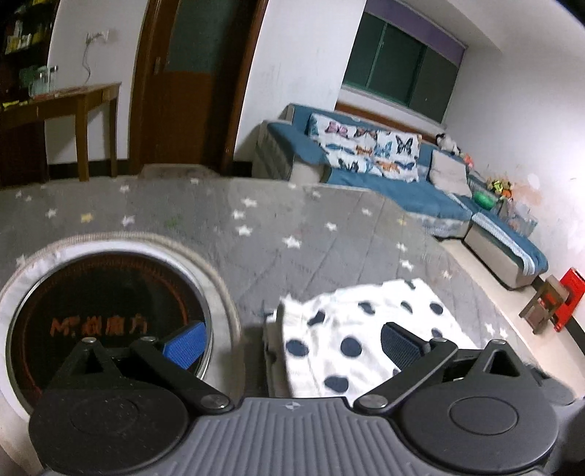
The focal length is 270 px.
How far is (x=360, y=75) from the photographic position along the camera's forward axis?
2.557 meters

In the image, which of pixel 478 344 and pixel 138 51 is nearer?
pixel 478 344

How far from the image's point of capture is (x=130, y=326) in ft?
0.740

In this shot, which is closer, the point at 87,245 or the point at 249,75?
the point at 87,245

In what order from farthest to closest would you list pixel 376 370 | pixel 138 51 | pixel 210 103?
1. pixel 210 103
2. pixel 138 51
3. pixel 376 370

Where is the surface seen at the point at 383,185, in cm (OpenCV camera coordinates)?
(67.4, -54.4, 192.4)

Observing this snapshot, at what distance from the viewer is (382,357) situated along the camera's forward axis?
0.219m

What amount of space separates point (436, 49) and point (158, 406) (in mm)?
4055

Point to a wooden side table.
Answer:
[66,106]

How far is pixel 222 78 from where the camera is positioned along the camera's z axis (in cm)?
185.0

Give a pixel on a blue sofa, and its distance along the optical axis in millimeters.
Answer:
[402,183], 2152 millimeters

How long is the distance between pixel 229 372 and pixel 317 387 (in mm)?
86

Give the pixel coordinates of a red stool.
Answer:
(567, 297)

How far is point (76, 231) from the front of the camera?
299mm

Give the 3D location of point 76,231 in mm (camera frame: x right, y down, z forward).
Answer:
(-314, -37, 298)

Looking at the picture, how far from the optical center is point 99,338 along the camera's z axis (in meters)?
0.203

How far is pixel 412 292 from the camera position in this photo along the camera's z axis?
1.048ft

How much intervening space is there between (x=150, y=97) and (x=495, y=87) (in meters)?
3.787

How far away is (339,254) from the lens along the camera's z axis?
40.4 cm

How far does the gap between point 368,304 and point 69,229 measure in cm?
41.8

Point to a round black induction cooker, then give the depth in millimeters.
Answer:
[106, 322], 219 millimeters
